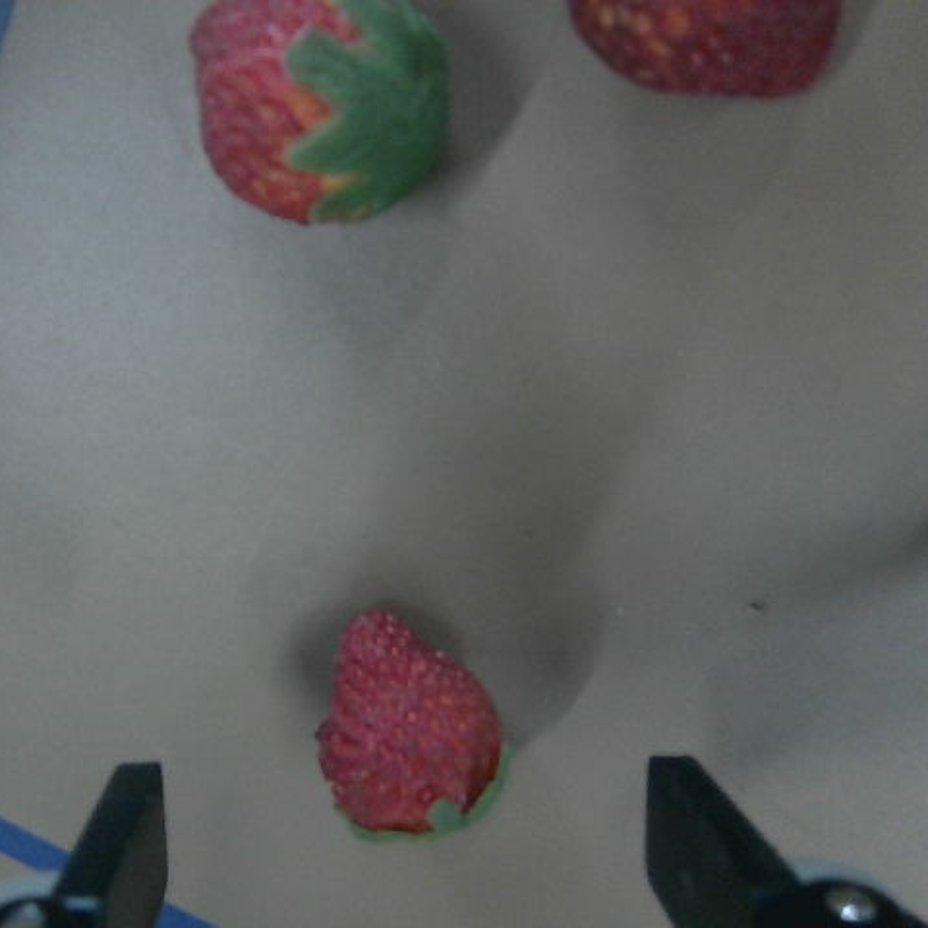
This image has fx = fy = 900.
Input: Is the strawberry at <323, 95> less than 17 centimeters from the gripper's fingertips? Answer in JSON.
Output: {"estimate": true}
